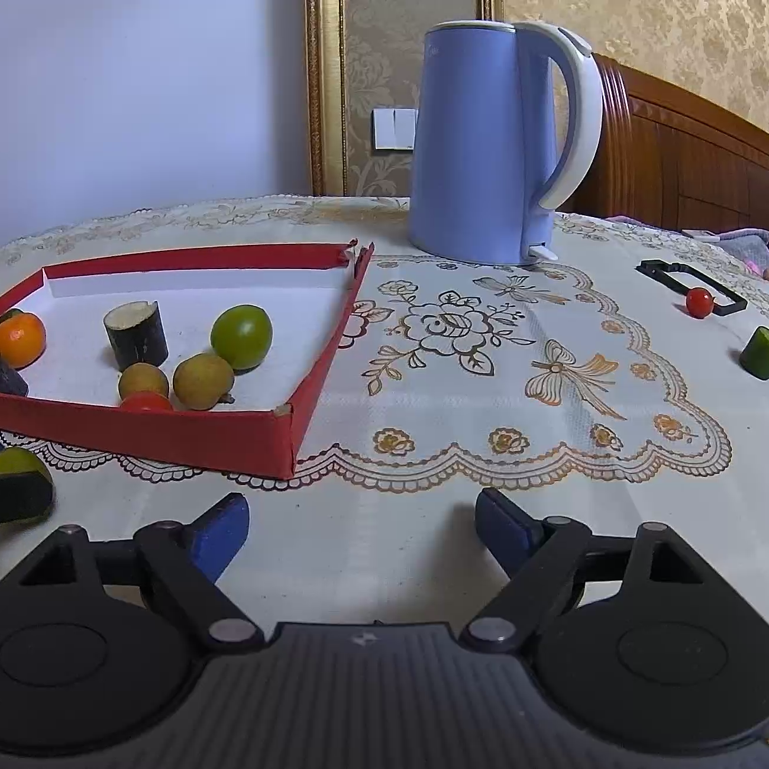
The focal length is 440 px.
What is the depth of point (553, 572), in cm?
7.0
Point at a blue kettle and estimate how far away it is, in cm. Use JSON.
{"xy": [487, 183], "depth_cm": 34.0}
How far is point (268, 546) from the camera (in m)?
0.15
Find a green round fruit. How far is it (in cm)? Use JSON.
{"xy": [241, 335], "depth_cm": 22.3}
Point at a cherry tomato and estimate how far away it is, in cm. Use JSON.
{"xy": [698, 297], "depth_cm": 29.8}
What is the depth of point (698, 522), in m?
0.14
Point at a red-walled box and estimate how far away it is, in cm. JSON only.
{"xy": [303, 284], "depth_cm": 31.9}
